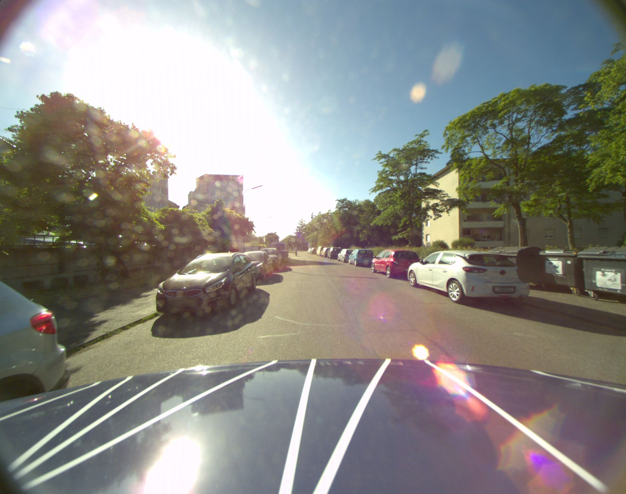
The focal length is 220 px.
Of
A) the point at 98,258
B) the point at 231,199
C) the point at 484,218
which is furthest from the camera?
the point at 231,199

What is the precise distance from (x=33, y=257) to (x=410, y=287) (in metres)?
14.2

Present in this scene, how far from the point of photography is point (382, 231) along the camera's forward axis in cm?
5004

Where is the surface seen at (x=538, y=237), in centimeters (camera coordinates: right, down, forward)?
(3061, -158, 3005)

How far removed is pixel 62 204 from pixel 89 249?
2120mm

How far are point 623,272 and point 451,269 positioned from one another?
3.66 m

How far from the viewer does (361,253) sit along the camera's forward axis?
59.6ft

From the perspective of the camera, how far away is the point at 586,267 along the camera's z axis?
595cm

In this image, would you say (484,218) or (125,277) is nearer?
(125,277)

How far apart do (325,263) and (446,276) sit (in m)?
16.9

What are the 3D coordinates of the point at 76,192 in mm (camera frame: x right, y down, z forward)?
(-8741, -2084, 8076)

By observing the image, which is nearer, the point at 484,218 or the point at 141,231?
the point at 141,231

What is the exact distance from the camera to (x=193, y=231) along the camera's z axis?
16.6 m

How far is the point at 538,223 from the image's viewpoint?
98.5 ft

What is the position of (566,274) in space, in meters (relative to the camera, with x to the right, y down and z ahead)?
(7.52, 0.74, 6.56)

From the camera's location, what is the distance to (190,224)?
16.1 m

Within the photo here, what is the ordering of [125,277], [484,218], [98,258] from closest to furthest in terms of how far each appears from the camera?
1. [98,258]
2. [125,277]
3. [484,218]

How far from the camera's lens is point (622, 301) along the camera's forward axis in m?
5.34

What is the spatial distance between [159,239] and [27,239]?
21.0 feet

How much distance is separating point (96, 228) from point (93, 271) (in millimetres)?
3493

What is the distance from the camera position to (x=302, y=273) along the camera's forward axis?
13988mm

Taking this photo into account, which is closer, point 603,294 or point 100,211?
point 603,294

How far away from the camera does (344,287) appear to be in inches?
358
